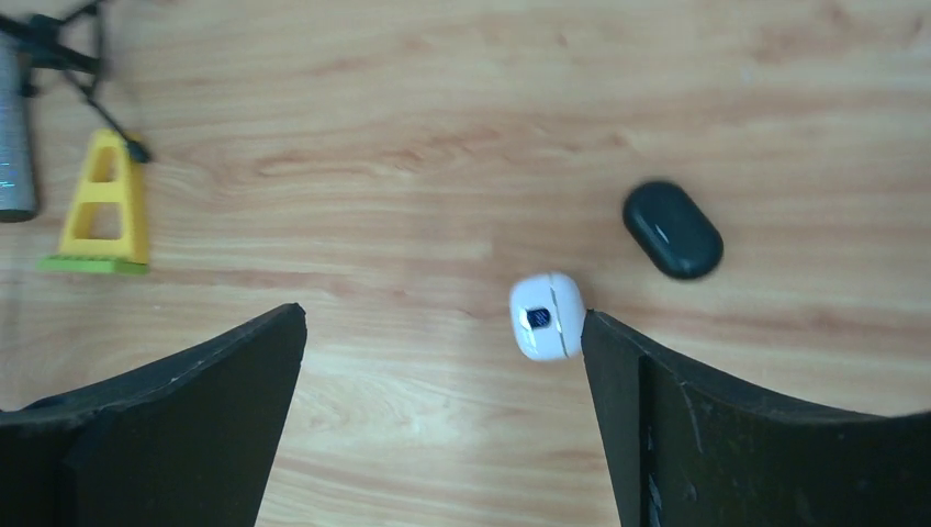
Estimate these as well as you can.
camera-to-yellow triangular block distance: 17.0 inches
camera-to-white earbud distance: 11.2 inches
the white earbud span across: 1.7 inches
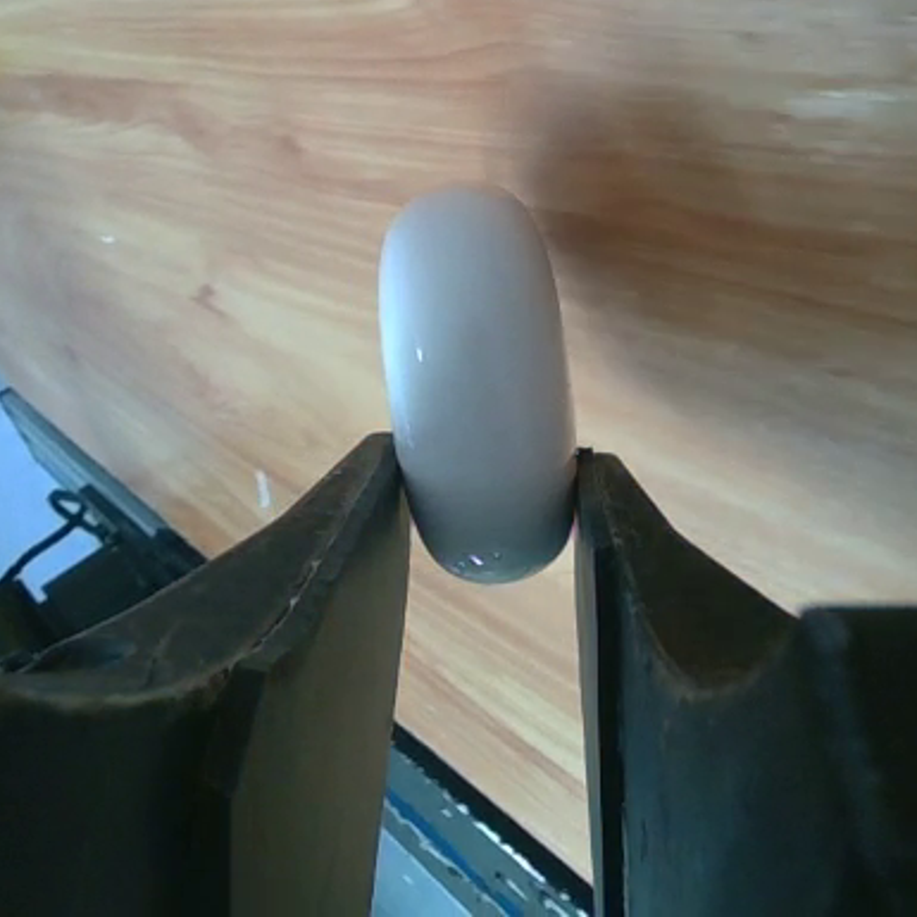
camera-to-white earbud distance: 4.7 inches
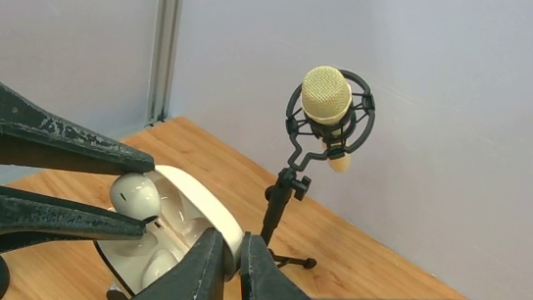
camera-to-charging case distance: 5.6 inches
